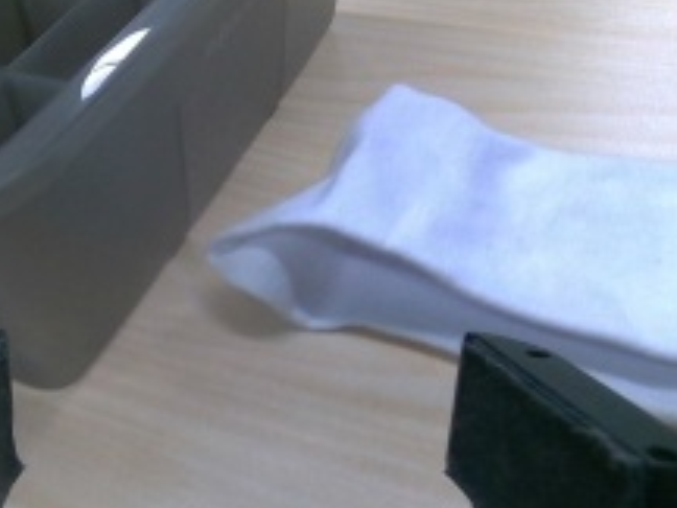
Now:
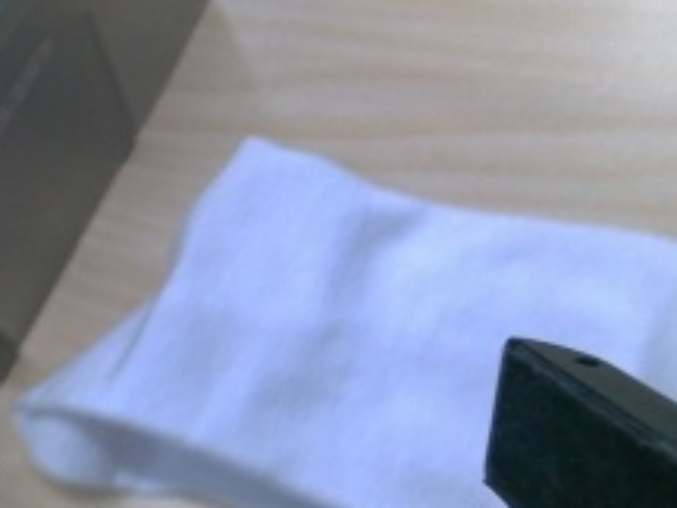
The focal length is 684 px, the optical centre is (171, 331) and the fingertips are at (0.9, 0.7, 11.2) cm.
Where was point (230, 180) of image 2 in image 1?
[387, 104]
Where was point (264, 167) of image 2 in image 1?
[411, 100]
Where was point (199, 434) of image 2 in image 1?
[395, 240]
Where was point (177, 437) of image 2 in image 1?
[378, 240]
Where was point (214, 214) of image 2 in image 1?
[380, 122]
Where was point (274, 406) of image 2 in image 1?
[446, 237]
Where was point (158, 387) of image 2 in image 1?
[359, 209]
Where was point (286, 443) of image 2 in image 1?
[459, 261]
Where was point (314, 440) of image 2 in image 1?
[480, 265]
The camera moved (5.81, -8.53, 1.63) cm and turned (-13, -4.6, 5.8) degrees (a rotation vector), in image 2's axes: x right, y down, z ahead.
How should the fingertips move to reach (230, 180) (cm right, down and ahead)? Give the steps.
In image 1: (387, 104)
Lens distortion: small
With the camera's turn undone = (387, 104) rotated by (13, 4.6, -5.8) degrees = (442, -124)
Parallax in y = -124 - 180 = -304 px
Pixels from centre = -124 - 331 = -455 px
Depth = (focal length * move down - pixels from centre * move ahead) / parallax = (684 * (-8.53) - (-455) * 1.63) / (-304) = (-5834.52 - (-741.65)) / (-304) = -5092.87 / (-304) = 16.8 cm
Right of the camera = (x - centre x) * depth / focal length = (230 - 171) * 16.8 / 684 = 1.4 cm
Down from the camera = (y - centre y) * depth / focal length = (180 - 331) * 16.8 / 684 = -3.7 cm
Offset = (right, down, depth) - fingertips = (1.4, -3.7, 16.8) - (0.9, 0.7, 11.2) = (0.5, -4.4, 5.6) cm
Would the fingertips close on that exact spot? no
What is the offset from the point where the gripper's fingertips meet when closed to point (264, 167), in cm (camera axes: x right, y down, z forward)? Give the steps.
In image 1: (411, 100)
Lens distortion: small
With the camera's turn undone = (411, 100) rotated by (13, 4.6, -5.8) degrees = (471, -134)
Parallax in y = -134 - 167 = -301 px
Pixels from centre = -134 - 331 = -465 px
Depth = (focal length * move down - pixels from centre * move ahead) / parallax = (684 * (-8.53) - (-465) * 1.63) / (-301) = (-5834.52 - (-757.95)) / (-301) = -5076.57 / (-301) = 16.9 cm
Right of the camera = (x - centre x) * depth / focal length = (264 - 171) * 16.9 / 684 = 2.3 cm
Down from the camera = (y - centre y) * depth / focal length = (167 - 331) * 16.9 / 684 = -4.1 cm
Offset = (right, down, depth) - fingertips = (2.3, -4.1, 16.9) - (0.9, 0.7, 11.2) = (1.4, -4.8, 5.7) cm
Would the fingertips close on that exact spot? no
